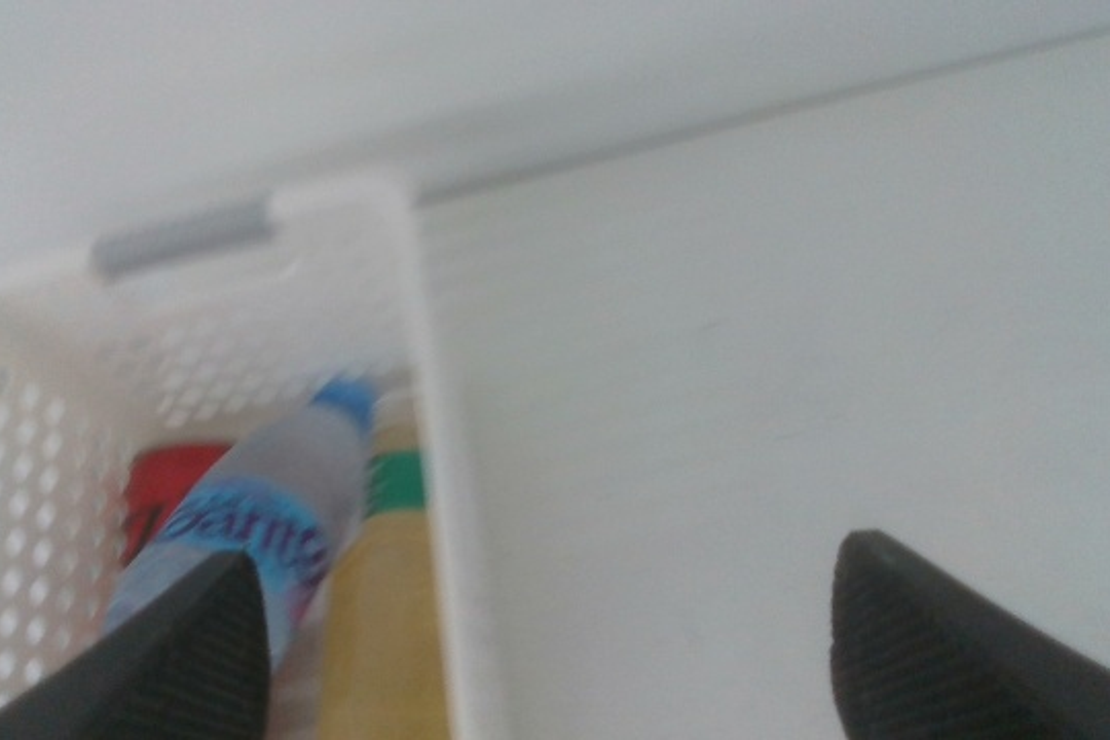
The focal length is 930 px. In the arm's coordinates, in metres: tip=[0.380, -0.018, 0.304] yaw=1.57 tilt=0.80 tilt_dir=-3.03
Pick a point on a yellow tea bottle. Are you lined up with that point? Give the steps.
Yellow tea bottle: at (385, 615)
Where the gripper would land if lowered vertically: (624, 736)
Offset right in the image ≈ -0.087 m
Offset up in the image ≈ 0.042 m
Image right, in the arm's axes = (cos(yaw), sin(yaw)) = (cos(1.57), sin(1.57)) = (0.001, 1.000)
Image up, in the arm's axes = (-sin(yaw), cos(yaw)) = (-1.000, 0.001)
Move = offset right × image right + offset up × image up = -0.087 × (0.001, 1.000) + 0.042 × (-1.000, 0.001) = (-0.042, -0.087) m
New position = tip + move = (0.380, -0.018) + (-0.042, -0.087) = (0.338, -0.105) m
Length of the move = √((-0.042)² + (-0.087)²) = 0.097 m
Lined up (within 0.02 m)? 0.097 ≥ 0.02, so no
